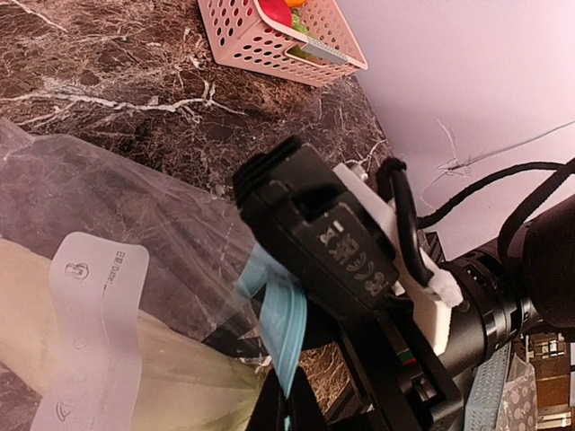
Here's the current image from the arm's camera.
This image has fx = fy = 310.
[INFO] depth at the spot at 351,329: 4.5 inches
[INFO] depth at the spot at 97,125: 7.6 inches
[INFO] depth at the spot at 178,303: 8.1 inches
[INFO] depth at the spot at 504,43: 16.3 inches
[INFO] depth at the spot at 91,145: 7.3 inches
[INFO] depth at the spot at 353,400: 11.9 inches
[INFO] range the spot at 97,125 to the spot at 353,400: 14.6 inches
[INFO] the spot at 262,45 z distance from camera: 10.9 inches
